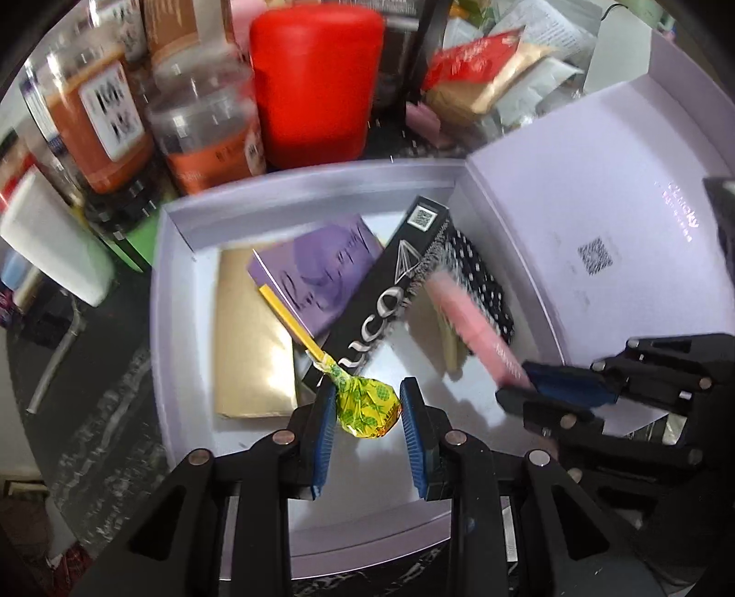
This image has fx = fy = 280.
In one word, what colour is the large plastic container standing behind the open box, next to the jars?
Red
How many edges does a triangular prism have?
Nine edges
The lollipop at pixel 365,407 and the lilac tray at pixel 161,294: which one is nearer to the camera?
lollipop
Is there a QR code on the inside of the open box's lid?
Yes, there is a QR code printed on the inside of the lid.
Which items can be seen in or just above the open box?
Lollipop, small cartons, a pink object, a black-and-white patterned item
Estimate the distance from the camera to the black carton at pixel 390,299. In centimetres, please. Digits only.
14.1
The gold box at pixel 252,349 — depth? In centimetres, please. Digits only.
13.6
